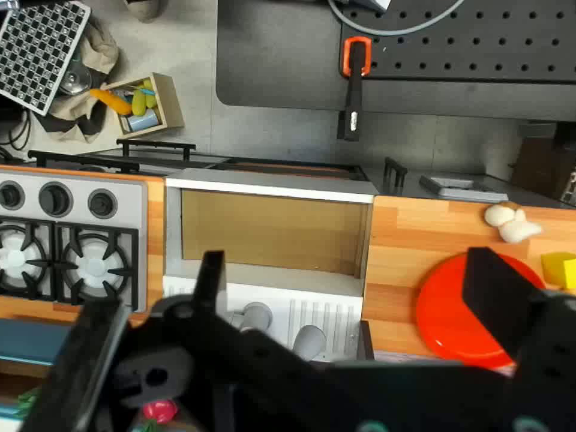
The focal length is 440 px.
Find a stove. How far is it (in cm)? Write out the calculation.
Location: (60, 222)
Endpoints: (55, 301), (66, 175)
Span in pixels = √((66 − 55)² + (301 − 175)²) = 126 px
Actual span ≈ 21.7 cm
Depth = focal length × actual span / span in pixels = 440 × 21.7 / 126 = 75.8 cm
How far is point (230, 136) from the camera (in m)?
1.251
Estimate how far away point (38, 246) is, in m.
0.728
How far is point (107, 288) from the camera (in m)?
0.705
